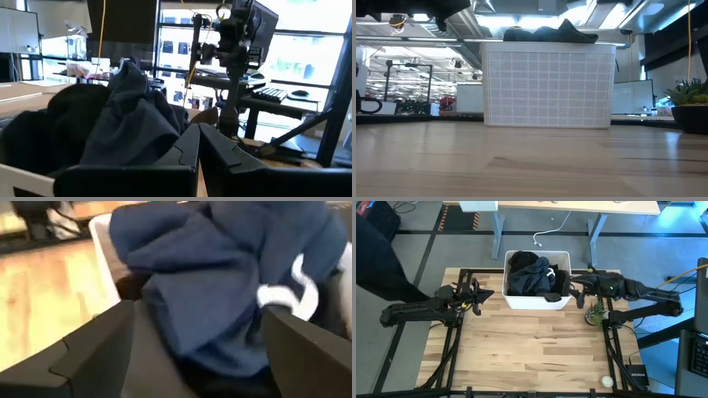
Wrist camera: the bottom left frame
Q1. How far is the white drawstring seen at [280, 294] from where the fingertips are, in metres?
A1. 0.168

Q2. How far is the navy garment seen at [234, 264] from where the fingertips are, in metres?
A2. 0.167

